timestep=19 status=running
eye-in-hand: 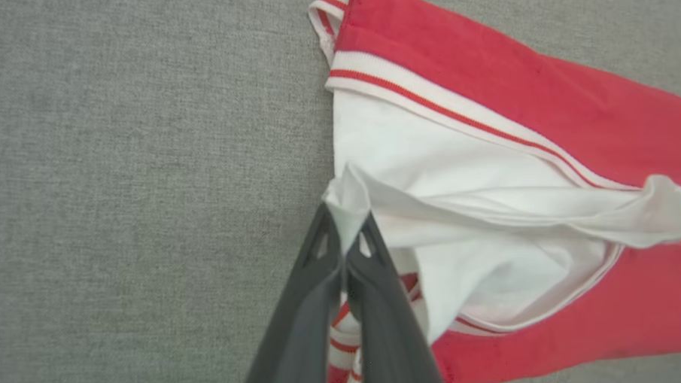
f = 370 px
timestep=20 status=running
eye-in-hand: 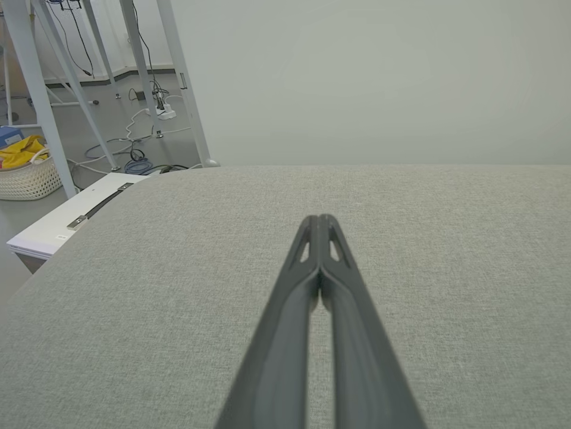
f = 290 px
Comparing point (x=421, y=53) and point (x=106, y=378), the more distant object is point (x=421, y=53).
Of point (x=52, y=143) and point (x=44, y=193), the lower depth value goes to point (x=52, y=143).
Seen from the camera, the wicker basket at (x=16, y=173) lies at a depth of 110 centimeters.
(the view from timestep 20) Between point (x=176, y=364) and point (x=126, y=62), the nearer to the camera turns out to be point (x=176, y=364).
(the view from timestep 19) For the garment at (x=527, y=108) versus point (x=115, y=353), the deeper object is the garment at (x=527, y=108).
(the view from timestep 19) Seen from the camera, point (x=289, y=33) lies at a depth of 17 centimeters.
